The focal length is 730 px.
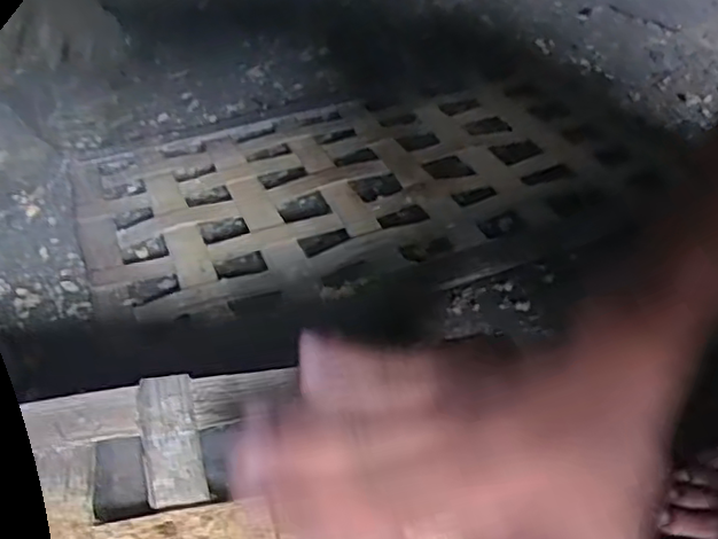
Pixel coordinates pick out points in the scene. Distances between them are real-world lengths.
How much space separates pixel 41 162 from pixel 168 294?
0.25 meters

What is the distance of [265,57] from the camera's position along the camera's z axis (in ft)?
2.99

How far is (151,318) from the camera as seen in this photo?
21.51 inches

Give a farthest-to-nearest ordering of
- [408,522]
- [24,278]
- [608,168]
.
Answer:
[608,168] → [24,278] → [408,522]

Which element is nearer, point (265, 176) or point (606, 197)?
point (606, 197)

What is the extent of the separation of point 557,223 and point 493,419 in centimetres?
34.2

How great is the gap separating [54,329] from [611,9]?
2.657 feet

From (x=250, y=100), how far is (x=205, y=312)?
1.223 ft

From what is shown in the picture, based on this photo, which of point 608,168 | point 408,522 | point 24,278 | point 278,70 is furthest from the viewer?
point 278,70

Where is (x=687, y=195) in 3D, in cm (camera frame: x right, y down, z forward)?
(27.4, -6.2, 60.7)

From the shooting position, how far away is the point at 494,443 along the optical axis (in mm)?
299

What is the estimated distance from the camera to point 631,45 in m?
0.89

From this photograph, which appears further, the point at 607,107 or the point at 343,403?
the point at 607,107

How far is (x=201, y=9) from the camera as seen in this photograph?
1.18 m

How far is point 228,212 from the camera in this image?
64.2 cm

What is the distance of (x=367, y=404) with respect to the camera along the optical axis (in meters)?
0.31

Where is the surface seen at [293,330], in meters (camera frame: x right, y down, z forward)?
(-0.050, 0.046, 0.547)

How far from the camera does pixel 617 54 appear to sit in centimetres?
87.4

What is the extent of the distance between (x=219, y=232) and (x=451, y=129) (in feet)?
0.85

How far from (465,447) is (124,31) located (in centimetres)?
80.9

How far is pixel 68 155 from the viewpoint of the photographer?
2.410 feet

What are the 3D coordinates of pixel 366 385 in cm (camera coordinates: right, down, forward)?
(0.3, 5.1, 32.1)

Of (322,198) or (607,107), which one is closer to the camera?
(322,198)
